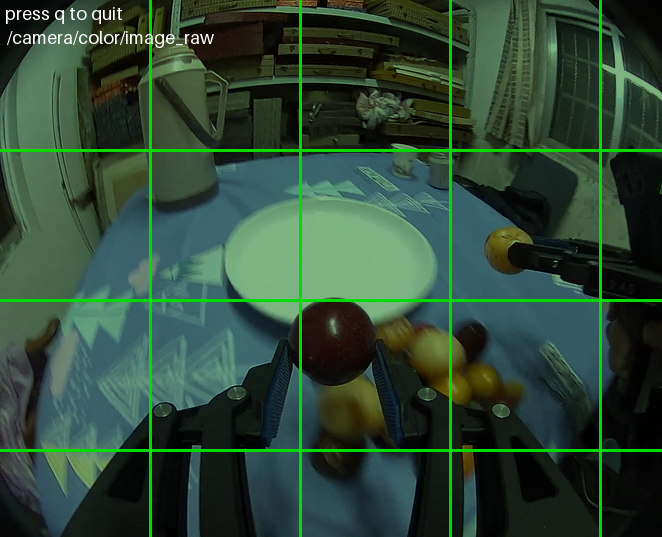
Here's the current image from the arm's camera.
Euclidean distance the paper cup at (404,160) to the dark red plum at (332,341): 615 mm
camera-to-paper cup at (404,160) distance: 581 mm
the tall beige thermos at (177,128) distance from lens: 347 mm
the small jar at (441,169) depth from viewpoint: 543 mm
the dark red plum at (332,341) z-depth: 100 mm
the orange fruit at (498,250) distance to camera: 165 mm
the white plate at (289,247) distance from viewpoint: 346 mm
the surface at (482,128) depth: 1343 mm
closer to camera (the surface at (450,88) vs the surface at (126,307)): The surface at (126,307)
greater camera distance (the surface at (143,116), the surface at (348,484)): The surface at (143,116)
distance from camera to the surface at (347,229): 384 mm
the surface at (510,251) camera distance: 155 mm
